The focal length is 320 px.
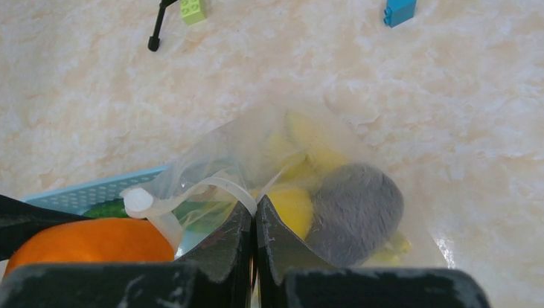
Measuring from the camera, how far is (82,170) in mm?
478

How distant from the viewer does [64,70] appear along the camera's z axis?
1.796ft

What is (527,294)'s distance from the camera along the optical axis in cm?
29.6

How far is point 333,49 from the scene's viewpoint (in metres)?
0.416

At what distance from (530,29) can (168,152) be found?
45.6cm

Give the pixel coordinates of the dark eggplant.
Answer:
(357, 213)

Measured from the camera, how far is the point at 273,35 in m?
0.447

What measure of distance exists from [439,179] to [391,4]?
0.206 meters

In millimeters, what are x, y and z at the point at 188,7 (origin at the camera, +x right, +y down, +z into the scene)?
(-125, -219, 477)

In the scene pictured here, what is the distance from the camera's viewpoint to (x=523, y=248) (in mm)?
306

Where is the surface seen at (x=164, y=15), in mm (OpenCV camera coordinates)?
(-174, -224, 515)

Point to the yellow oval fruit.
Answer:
(292,206)

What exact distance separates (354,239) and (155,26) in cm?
41.8

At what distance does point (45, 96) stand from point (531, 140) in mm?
695

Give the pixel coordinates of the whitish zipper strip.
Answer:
(234, 187)

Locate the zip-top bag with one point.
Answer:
(320, 135)

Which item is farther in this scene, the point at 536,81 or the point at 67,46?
the point at 67,46

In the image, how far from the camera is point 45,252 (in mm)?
145

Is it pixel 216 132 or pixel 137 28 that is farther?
pixel 137 28

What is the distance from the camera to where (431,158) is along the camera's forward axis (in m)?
0.349

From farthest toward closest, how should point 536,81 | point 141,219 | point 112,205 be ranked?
point 112,205
point 536,81
point 141,219
